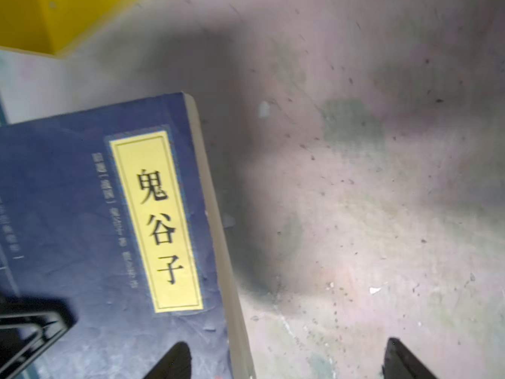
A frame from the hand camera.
Operator: In gripper coordinates, how is the dark navy book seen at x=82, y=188 offset from the fingertips?
Robot: 103mm to the left, 36mm up and 58mm forward
